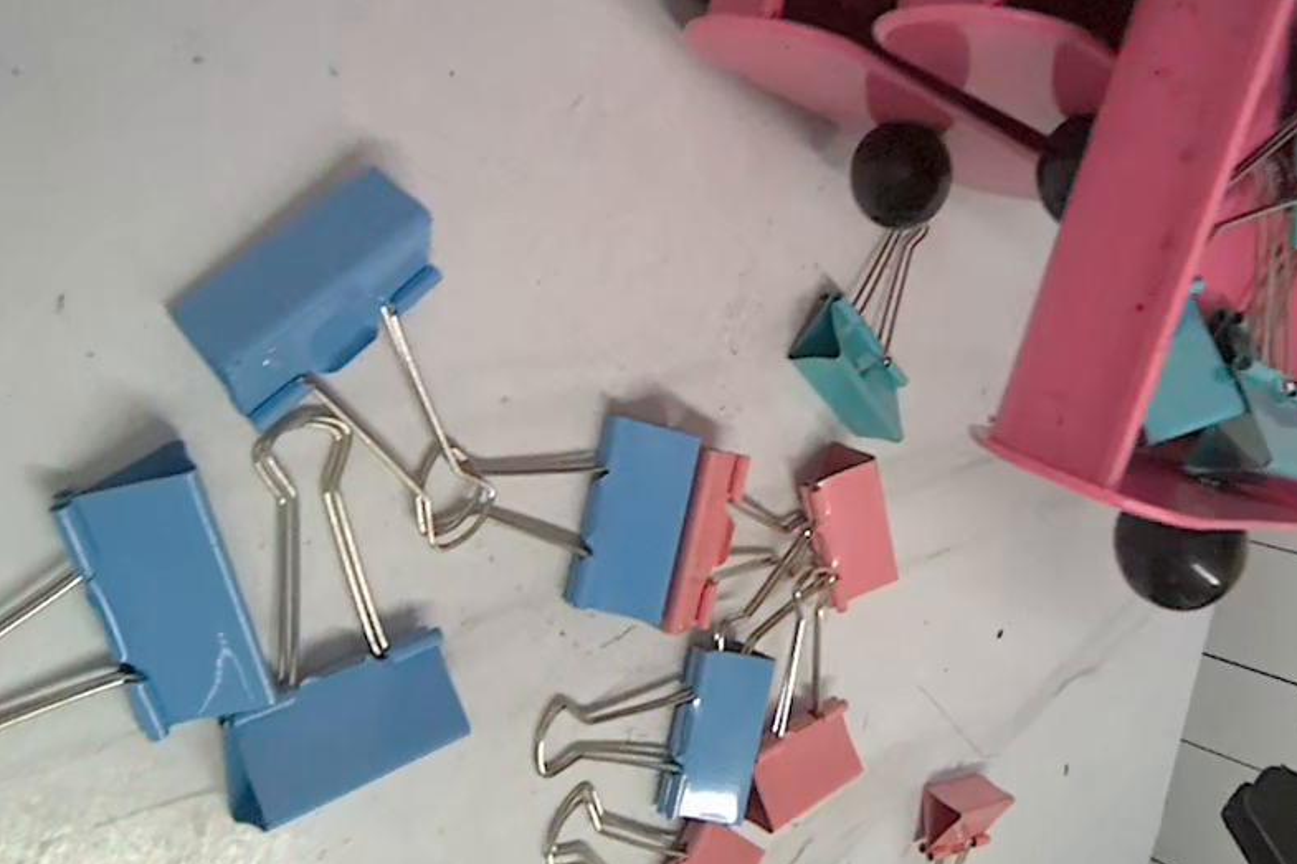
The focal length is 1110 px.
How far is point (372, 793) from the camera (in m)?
0.277
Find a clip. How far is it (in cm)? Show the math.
Location: (286, 316)
Opposite edges: (213, 372), (428, 215)
Size in the image = √((428 - 213)² + (372 - 215)²) = 266 px
Real size ≈ 5.3 cm
Distance = focal length × real size / size in the image = 1110 × 5.3 / 266 = 22.1 cm
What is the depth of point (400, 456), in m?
0.267
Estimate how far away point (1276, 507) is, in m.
0.284
